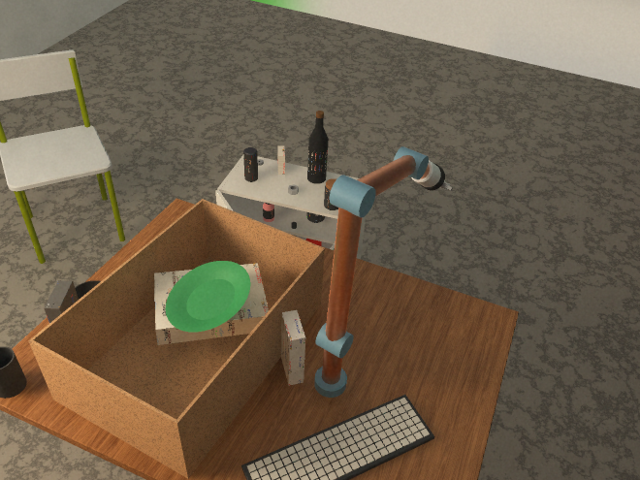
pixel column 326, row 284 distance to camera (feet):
5.8
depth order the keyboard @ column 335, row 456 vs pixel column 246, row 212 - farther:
pixel column 246, row 212
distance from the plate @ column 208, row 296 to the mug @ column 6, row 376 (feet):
1.6
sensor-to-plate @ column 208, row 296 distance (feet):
4.9
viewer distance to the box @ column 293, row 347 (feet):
4.6
